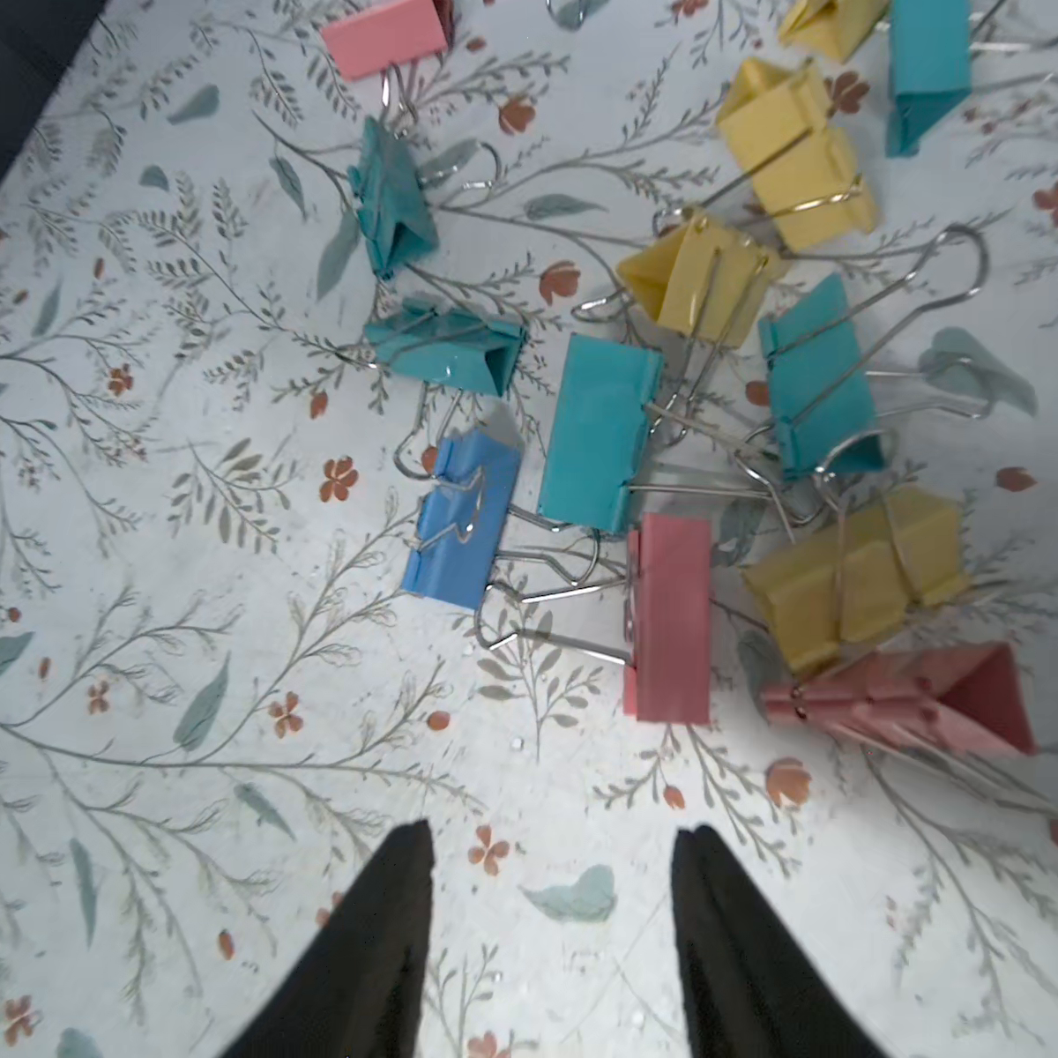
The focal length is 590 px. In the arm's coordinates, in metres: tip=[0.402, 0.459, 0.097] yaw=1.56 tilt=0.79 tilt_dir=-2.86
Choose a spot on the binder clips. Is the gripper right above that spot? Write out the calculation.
Binder clips: at (598, 430)
Where the gripper would land: (641, 790)
Offset right in the picture ≈ -0.006 m
Offset up in the picture ≈ 0.094 m
Picture right, in the arm's axes = (cos(yaw), sin(yaw)) = (cos(1.56), sin(1.56)) = (0.011, 1.000)
Picture up, in the arm's axes = (-sin(yaw), cos(yaw)) = (-1.000, 0.011)
Move = offset right × picture right + offset up × picture up = -0.006 × (0.011, 1.000) + 0.094 × (-1.000, 0.011) = (-0.094, -0.005) m
Target = tip + move = (0.402, 0.459) + (-0.094, -0.005) = (0.308, 0.454) m
Distance to move = √((-0.094)² + (-0.005)²) = 0.094 m
Lined up (within 0.02 m)? 0.094 ≥ 0.02, so no
